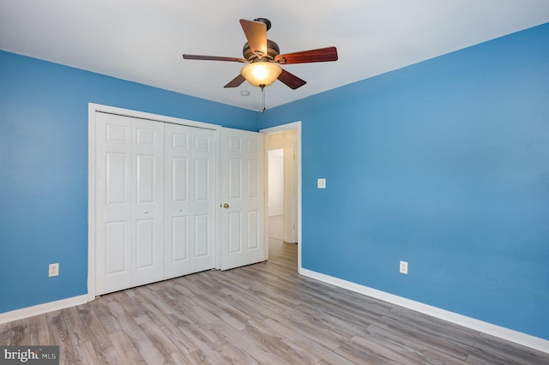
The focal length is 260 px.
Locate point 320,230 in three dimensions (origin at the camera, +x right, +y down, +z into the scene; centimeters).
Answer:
(63, 66, 359)

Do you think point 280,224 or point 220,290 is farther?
point 280,224

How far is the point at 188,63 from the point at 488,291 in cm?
359

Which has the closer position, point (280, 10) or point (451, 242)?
point (280, 10)

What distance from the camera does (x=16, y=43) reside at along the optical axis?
234 cm

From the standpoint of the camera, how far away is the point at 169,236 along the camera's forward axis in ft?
11.6

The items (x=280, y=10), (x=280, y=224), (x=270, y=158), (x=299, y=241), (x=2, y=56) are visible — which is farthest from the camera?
(x=270, y=158)

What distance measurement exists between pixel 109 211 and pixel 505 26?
4.22m

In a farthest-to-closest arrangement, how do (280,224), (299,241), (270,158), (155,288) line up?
(270,158) → (280,224) → (299,241) → (155,288)

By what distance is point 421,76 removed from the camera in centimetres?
269

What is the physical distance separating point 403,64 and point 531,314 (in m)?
2.50

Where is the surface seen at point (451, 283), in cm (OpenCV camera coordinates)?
(169, 96, 249)

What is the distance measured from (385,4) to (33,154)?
342cm

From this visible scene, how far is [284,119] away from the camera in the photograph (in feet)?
13.5

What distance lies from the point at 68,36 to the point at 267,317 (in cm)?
309

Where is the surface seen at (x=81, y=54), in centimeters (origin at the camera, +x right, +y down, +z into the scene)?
(-188, -125, 254)

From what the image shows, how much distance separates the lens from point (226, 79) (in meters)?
3.14

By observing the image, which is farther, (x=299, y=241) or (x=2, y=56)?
(x=299, y=241)

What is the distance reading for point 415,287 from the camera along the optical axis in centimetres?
271

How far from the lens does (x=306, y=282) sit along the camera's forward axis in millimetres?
3486

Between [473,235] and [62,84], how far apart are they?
171 inches

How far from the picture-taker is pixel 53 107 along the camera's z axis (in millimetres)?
2705

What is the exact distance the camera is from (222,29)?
7.02 feet
